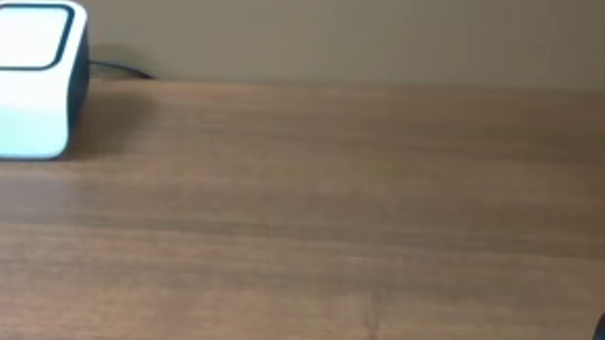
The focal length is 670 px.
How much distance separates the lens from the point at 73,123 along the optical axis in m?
0.512

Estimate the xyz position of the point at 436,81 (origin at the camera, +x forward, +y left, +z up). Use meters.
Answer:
(0.652, -0.128, 0.086)

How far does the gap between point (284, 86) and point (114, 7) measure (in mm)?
174

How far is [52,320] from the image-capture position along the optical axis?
35.8cm

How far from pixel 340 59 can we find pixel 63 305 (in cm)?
36.3

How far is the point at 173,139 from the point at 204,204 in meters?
0.096

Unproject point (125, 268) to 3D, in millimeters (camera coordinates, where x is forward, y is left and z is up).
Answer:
(397, 104, -57)

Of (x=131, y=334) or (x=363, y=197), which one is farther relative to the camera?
(x=363, y=197)

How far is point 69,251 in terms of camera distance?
407 mm

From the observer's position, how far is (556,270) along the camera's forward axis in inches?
16.57

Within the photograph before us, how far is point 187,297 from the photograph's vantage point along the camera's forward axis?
380mm

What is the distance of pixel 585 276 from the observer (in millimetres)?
417

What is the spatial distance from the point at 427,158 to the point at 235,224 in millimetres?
173

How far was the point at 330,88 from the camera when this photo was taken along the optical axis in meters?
0.635

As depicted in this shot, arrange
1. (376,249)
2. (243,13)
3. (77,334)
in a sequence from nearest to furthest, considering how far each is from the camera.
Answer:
(77,334)
(376,249)
(243,13)

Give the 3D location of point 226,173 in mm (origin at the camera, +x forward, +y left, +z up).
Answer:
(496, 56, -1)

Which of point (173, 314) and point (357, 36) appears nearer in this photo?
point (173, 314)

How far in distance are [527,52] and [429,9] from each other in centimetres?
10.5

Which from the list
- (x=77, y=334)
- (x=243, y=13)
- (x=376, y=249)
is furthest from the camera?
(x=243, y=13)

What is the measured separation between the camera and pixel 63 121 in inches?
18.92

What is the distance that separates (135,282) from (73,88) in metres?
0.188

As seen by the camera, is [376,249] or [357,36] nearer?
[376,249]

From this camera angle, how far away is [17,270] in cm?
38.9
